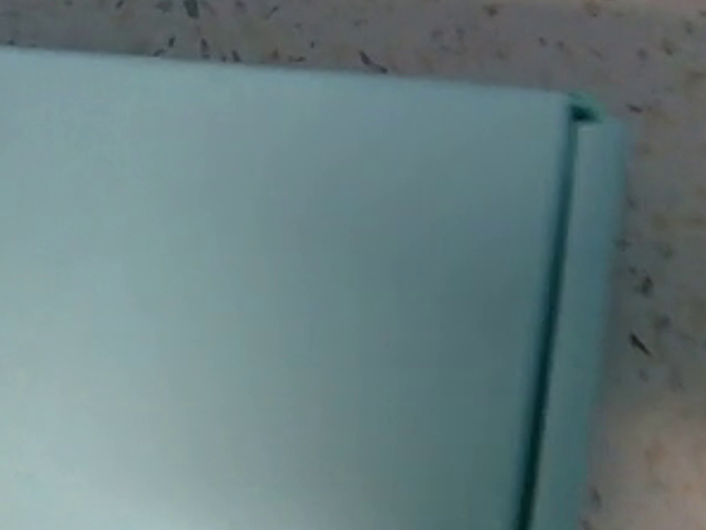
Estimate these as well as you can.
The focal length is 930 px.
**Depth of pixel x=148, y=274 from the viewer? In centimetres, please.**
I'd say 15.4 centimetres.

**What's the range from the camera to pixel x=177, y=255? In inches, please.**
6.0 inches.

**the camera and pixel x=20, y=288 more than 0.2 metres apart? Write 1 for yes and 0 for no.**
0

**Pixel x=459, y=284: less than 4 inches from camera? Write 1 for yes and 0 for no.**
0

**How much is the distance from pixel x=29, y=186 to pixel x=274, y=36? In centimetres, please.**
My estimate is 5.6 centimetres.

